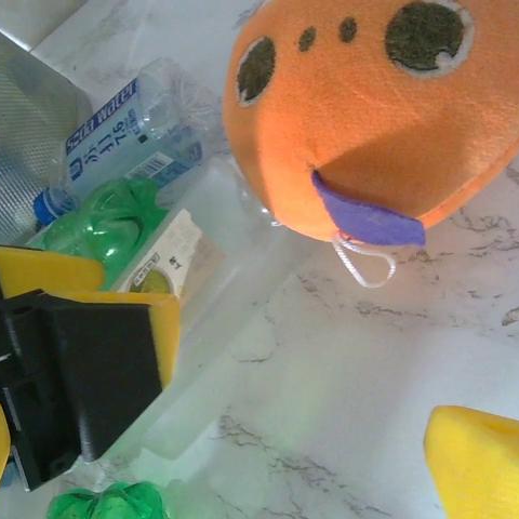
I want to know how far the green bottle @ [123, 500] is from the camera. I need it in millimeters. 212mm
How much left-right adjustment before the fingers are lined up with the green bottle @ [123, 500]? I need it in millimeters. Left 47mm
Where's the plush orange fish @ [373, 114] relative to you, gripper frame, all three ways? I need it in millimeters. Right 45mm, up 60mm, forward 60mm
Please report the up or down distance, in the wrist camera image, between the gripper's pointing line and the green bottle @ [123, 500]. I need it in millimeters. Down 125mm
